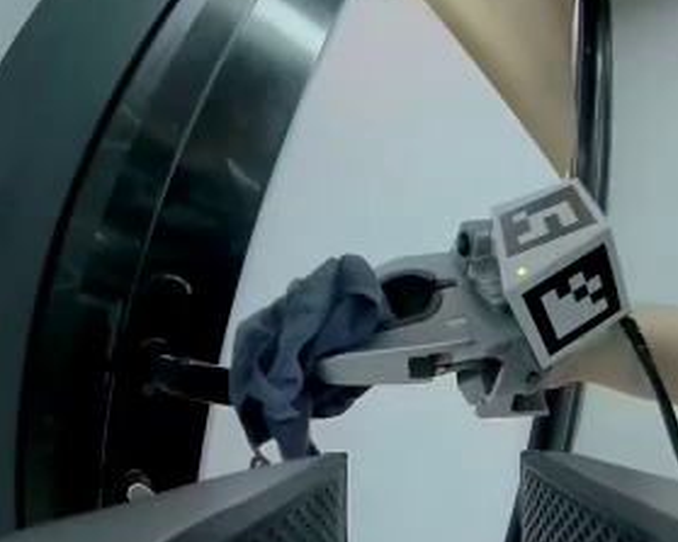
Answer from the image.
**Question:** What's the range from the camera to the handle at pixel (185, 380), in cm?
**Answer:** 21.0

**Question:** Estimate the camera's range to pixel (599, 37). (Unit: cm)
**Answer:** 80.2

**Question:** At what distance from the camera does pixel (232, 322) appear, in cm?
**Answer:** 28.4

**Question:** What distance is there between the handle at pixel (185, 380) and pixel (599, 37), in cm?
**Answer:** 126.6

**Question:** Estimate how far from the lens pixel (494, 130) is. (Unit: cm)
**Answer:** 50.5

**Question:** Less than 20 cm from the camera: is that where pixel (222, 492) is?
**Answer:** yes

